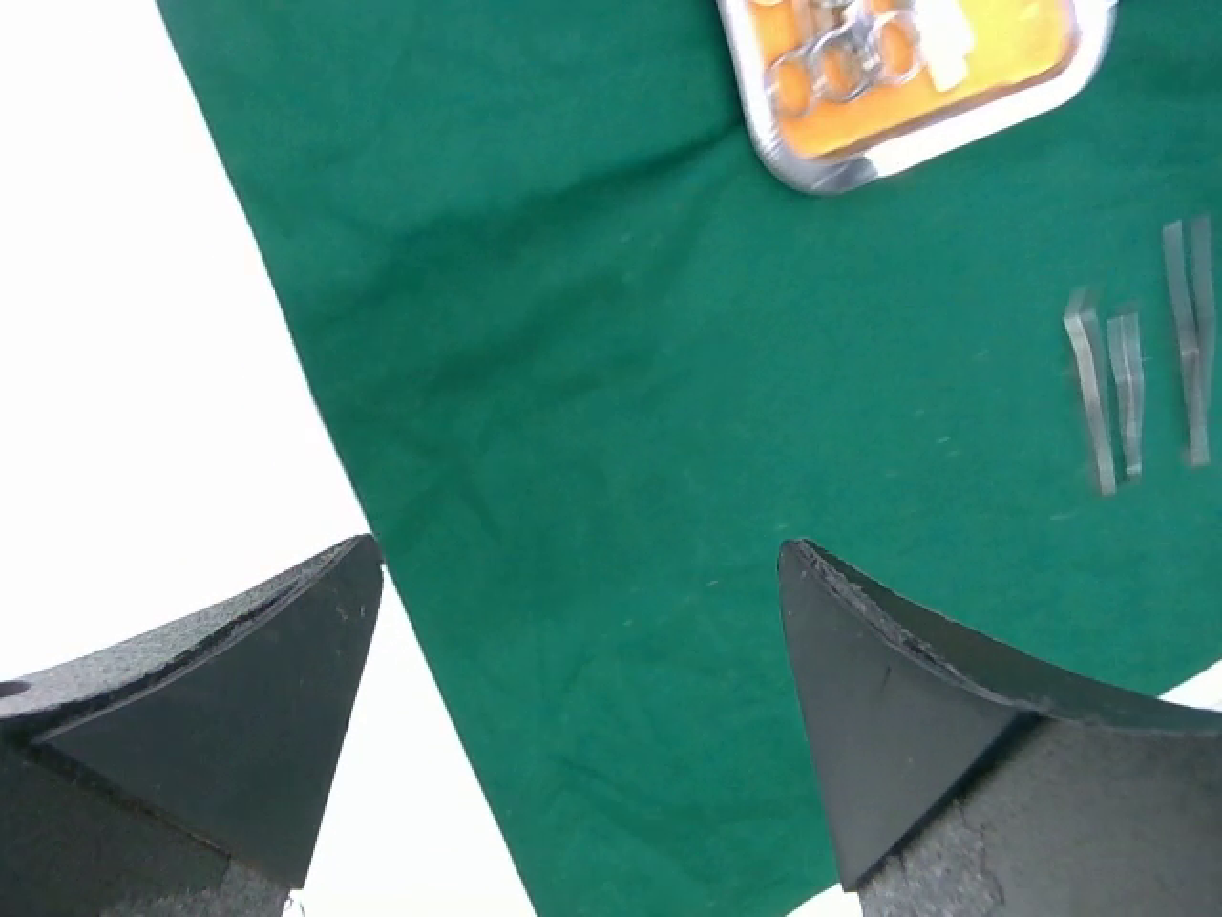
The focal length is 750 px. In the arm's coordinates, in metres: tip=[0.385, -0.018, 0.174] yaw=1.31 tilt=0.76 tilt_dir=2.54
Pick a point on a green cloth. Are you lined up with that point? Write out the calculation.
Green cloth: at (613, 363)
Going straight down, the gripper lands at: (482, 442)
Offset right in the image ≈ 0.054 m
Offset up in the image ≈ 0.030 m
Image right, in the arm's axes = (cos(yaw), sin(yaw)) = (cos(1.31), sin(1.31)) = (0.258, 0.966)
Image up, in the arm's axes = (-sin(yaw), cos(yaw)) = (-0.966, 0.258)
Move = offset right × image right + offset up × image up = 0.054 × (0.258, 0.966) + 0.030 × (-0.966, 0.258) = (-0.015, 0.060) m
New position = tip + move = (0.385, -0.018) + (-0.015, 0.060) = (0.370, 0.042) m
Length of the move = √((-0.015)² + 0.060²) = 0.062 m
Lined up (within 0.02 m)? 0.062 ≥ 0.02, so no
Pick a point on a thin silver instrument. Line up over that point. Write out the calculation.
Thin silver instrument: at (1079, 316)
Going straight down, the gripper lands at: (482, 442)
Offset right in the image ≈ 0.307 m
Offset up in the image ≈ 0.053 m
Image right, in the arm's axes = (cos(yaw), sin(yaw)) = (cos(1.31), sin(1.31)) = (0.258, 0.966)
Image up, in the arm's axes = (-sin(yaw), cos(yaw)) = (-0.966, 0.258)
Move = offset right × image right + offset up × image up = 0.307 × (0.258, 0.966) + 0.053 × (-0.966, 0.258) = (0.028, 0.310) m
New position = tip + move = (0.385, -0.018) + (0.028, 0.310) = (0.413, 0.292) m
Length of the move = √(0.028² + 0.310²) = 0.311 m
Already lined up (within 0.02 m)? 0.311 ≥ 0.02, so no
